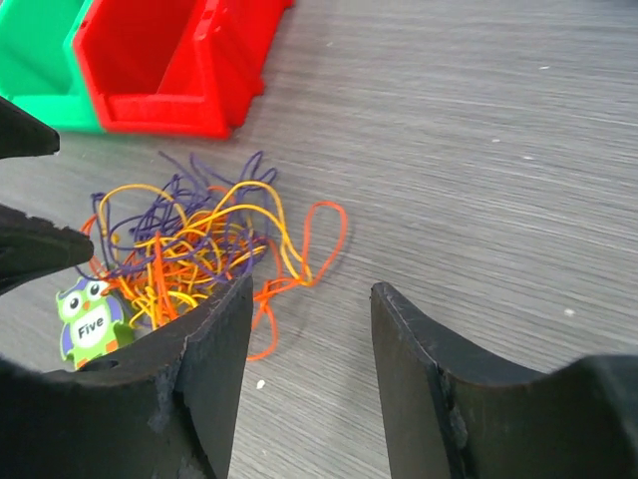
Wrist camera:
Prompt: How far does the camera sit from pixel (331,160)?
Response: Close to 29.6cm.

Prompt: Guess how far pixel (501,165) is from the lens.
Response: 25.4cm, roughly.

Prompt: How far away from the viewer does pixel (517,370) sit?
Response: I'd say 7.4cm.

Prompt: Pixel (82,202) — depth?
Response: Close to 36.7cm.

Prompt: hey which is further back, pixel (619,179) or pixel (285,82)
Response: pixel (285,82)

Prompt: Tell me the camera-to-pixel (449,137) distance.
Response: It's about 27.2cm away.

